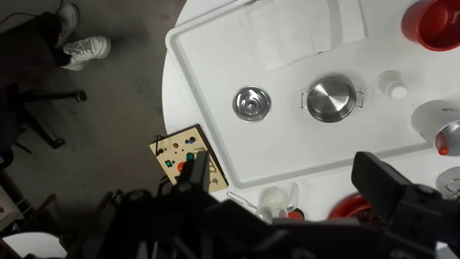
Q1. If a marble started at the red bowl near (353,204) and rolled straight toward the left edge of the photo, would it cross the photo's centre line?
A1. yes

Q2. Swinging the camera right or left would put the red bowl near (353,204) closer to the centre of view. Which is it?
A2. right

